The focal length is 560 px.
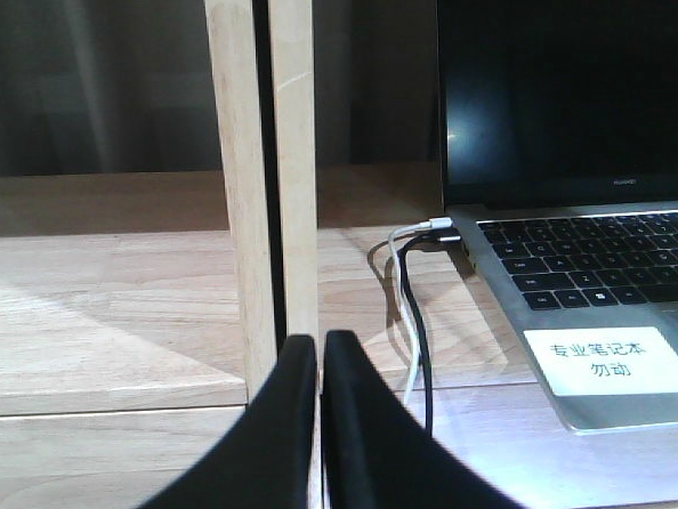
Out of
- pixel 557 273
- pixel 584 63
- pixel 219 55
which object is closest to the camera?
pixel 219 55

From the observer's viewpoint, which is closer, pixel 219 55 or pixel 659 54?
pixel 219 55

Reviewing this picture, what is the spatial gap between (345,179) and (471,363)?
272mm

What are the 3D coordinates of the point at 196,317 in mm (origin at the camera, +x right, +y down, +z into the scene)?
(-93, 41, 367)

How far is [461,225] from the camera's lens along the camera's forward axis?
44.7 centimetres

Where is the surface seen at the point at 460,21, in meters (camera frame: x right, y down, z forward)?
(0.098, -0.189, 0.453)

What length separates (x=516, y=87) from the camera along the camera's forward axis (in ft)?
1.52

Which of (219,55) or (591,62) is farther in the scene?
(591,62)

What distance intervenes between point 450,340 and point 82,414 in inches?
8.65

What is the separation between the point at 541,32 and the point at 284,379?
44.9 centimetres

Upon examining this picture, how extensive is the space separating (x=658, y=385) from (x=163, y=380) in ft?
0.88

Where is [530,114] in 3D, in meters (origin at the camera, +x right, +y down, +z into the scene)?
(0.157, -0.115, 0.468)

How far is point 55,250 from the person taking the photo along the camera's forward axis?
0.44 m

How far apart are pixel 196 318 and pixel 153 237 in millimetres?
122

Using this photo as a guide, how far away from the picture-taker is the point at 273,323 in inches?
11.91

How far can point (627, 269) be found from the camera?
39.7 cm

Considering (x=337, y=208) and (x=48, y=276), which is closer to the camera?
(x=48, y=276)

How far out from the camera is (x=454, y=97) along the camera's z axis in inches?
18.15

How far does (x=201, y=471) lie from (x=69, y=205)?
499 mm

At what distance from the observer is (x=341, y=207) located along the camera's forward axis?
50.9 centimetres

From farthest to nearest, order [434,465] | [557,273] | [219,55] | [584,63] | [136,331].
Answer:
[584,63] → [557,273] → [136,331] → [219,55] → [434,465]

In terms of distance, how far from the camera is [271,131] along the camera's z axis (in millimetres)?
255

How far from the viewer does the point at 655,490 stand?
0.41m
